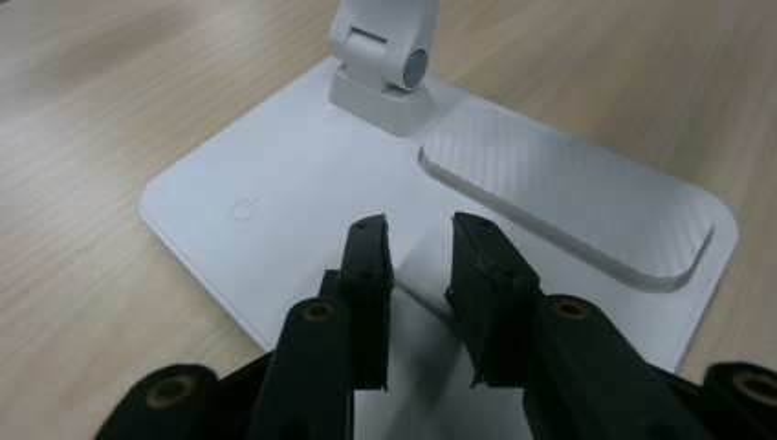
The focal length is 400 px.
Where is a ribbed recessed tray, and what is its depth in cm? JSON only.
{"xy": [567, 193], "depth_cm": 12.2}
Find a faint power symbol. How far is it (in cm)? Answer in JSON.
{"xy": [242, 211], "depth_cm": 13.8}
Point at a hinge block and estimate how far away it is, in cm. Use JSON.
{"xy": [385, 70], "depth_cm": 13.9}
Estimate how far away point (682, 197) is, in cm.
11.7
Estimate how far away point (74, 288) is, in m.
0.140
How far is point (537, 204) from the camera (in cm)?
12.0
